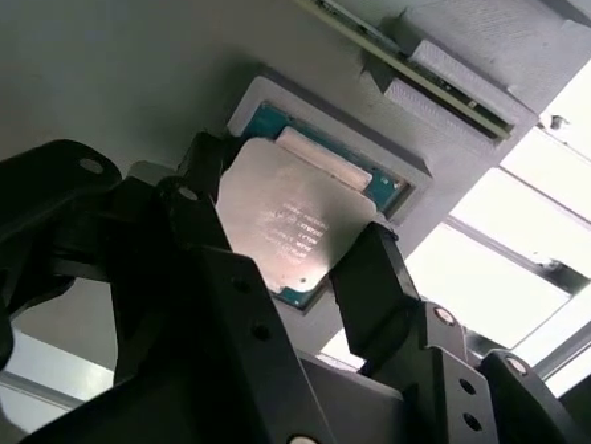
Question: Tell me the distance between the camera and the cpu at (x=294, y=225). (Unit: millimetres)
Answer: Somewhere near 152 mm.

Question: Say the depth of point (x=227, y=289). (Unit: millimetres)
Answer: About 82 mm.

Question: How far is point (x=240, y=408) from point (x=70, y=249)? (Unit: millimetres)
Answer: Looks like 57 mm.

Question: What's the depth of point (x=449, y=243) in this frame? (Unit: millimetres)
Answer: Around 183 mm.

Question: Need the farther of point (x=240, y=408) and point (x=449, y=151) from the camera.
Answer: Point (x=449, y=151) is more distant.

